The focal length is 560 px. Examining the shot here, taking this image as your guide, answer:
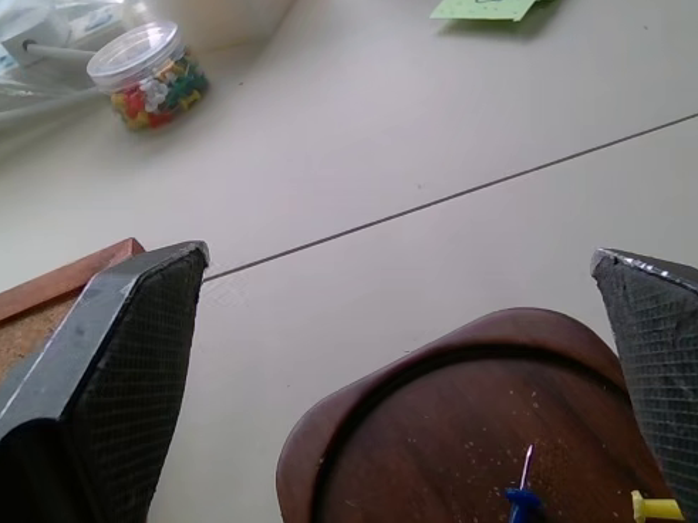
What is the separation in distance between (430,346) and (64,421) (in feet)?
0.404

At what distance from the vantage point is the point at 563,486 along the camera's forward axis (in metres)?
0.137

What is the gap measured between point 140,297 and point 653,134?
20.2 cm

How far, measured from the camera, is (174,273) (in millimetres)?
85

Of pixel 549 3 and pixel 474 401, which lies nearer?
pixel 474 401

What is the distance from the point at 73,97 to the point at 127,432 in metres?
0.437

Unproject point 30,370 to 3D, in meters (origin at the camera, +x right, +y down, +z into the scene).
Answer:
(-0.035, 0.012, 0.061)

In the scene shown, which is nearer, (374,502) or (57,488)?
(57,488)

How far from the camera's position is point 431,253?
8.00 inches

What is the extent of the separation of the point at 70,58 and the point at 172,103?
119 millimetres

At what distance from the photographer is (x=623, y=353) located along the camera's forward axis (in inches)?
3.86

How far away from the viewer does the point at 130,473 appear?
0.067 metres

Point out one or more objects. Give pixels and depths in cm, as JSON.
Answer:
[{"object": "tray", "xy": [368, 466], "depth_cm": 15.1}]

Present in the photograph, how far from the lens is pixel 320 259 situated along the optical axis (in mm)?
221

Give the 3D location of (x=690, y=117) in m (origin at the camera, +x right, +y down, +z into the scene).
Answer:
(0.128, -0.054, 0.210)

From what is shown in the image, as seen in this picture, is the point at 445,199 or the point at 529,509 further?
the point at 445,199

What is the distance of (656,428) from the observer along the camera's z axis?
85mm

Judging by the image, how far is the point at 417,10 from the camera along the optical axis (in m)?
0.349
